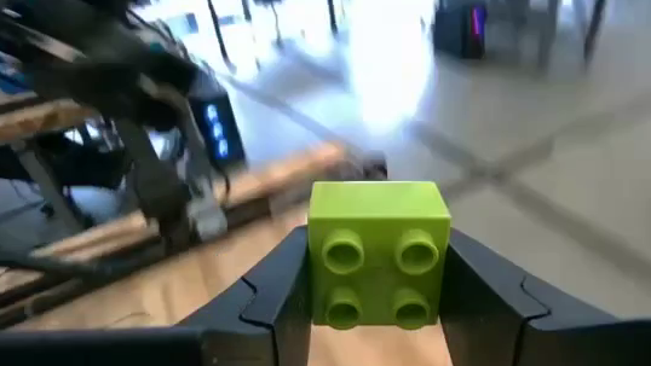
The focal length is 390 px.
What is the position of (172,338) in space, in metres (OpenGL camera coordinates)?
(-0.013, -0.014, -0.034)

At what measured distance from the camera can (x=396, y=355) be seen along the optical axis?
511 millimetres

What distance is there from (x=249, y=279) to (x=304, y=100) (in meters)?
3.41

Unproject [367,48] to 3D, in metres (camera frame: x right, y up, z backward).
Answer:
(0.466, 1.484, -4.329)

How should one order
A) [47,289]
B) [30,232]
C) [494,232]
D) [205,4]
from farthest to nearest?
[205,4] > [30,232] > [494,232] > [47,289]

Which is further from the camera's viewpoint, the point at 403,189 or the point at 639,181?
the point at 639,181

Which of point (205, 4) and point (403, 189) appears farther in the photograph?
point (205, 4)

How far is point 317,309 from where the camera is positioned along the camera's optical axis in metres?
0.10

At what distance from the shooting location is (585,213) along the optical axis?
1888mm

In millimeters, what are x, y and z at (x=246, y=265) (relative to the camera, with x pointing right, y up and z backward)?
(-136, -142, -685)

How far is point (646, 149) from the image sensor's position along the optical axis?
2.21 m

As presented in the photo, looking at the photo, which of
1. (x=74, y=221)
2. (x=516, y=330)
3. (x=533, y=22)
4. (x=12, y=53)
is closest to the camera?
(x=516, y=330)

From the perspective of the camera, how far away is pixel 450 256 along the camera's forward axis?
0.09 m

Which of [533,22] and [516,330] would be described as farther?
[533,22]

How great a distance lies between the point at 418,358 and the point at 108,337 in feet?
1.76

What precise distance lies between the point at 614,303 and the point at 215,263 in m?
1.57

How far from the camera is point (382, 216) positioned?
0.09 metres

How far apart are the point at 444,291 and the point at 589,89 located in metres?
3.49

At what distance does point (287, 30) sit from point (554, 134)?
343.6cm

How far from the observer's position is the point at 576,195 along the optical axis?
200.3 centimetres

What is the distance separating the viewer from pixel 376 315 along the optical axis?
0.10m

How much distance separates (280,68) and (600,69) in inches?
116.11

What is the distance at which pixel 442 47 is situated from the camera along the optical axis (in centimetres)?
372.8
